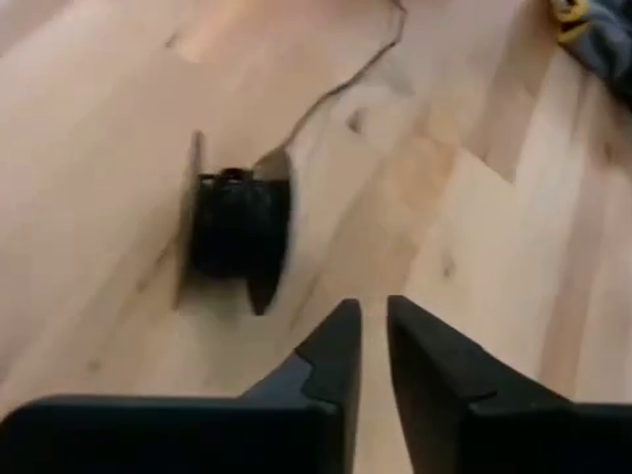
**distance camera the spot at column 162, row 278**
~187 millimeters

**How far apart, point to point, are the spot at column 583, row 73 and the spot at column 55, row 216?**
~415 millimeters

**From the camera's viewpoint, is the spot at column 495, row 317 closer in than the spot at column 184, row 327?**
No

